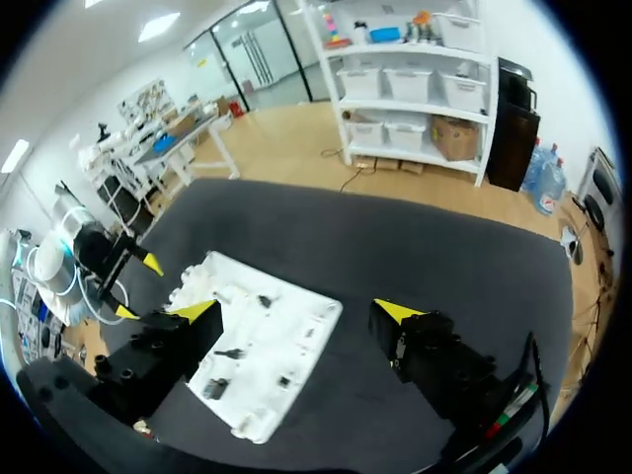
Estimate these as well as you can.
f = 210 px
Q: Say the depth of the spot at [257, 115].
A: Approximately 300.0 centimeters.
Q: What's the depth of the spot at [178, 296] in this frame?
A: Approximately 34.3 centimeters.
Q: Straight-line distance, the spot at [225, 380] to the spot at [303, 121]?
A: Approximately 255.8 centimeters.
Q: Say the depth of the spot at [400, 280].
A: Approximately 27.6 centimeters.
